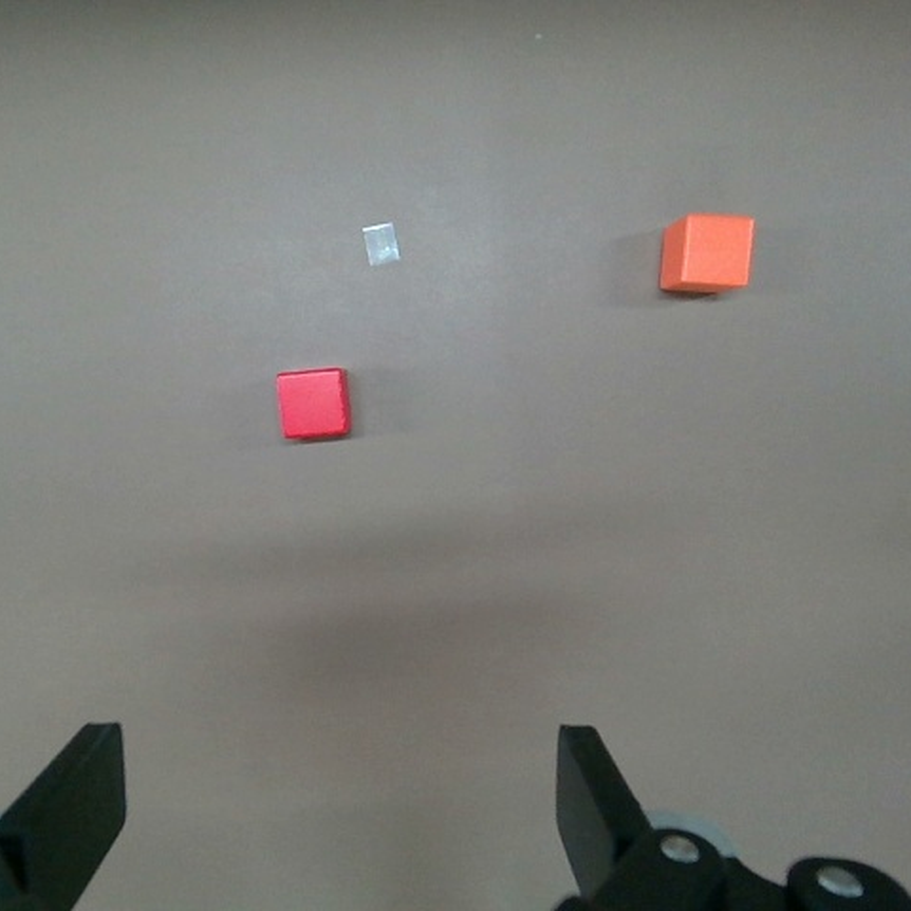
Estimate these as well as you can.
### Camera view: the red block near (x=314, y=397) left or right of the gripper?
left

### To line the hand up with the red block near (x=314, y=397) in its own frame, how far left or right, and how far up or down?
47 mm to the left / 77 mm up

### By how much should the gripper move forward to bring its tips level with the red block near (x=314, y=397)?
394 mm

